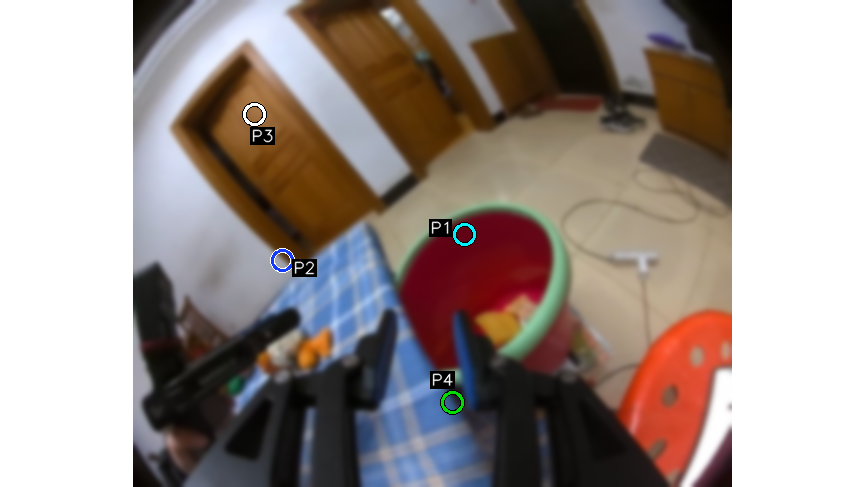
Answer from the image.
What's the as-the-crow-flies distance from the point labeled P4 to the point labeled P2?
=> Estimated: 2.051 m.
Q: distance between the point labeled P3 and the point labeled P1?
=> approx 2.187 m
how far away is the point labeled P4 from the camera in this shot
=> 0.163 m from the camera.
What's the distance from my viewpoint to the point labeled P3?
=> The camera is 1.305 m from the point labeled P3.
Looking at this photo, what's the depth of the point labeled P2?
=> The point labeled P2 sits about 1.753 m away.
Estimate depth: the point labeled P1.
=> The point labeled P1 sits about 0.360 m away.
